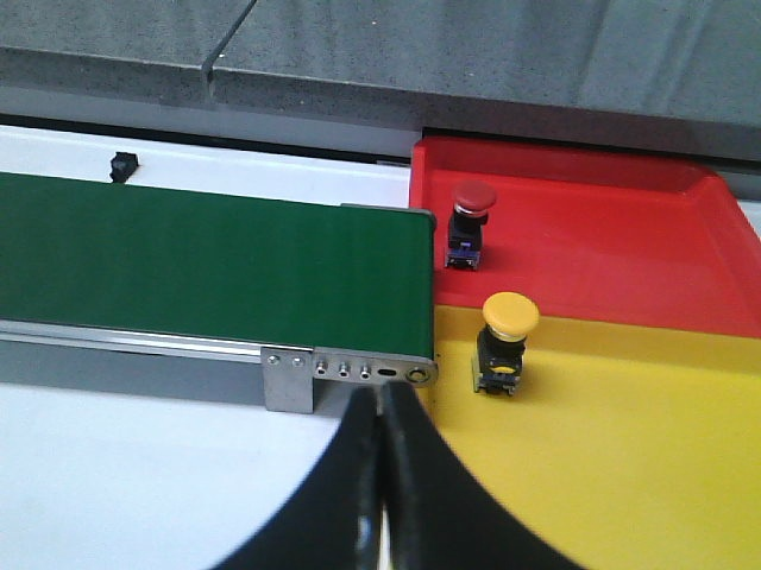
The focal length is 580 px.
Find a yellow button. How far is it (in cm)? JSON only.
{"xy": [511, 314], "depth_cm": 39.2}
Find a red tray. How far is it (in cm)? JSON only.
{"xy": [607, 236], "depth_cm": 57.8}
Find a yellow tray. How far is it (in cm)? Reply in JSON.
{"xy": [622, 451], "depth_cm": 40.4}
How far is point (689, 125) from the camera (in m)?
0.58
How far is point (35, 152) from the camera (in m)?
0.62
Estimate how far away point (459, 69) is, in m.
0.62
